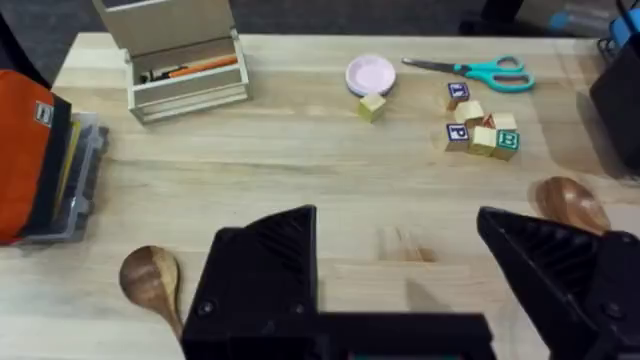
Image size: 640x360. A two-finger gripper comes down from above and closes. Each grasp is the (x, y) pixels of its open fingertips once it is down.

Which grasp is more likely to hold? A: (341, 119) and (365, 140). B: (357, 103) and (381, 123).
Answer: B

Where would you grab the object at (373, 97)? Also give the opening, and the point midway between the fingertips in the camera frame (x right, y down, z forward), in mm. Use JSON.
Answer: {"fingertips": [[346, 110], [396, 114]], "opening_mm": 78, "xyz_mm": [85, -113, 576]}

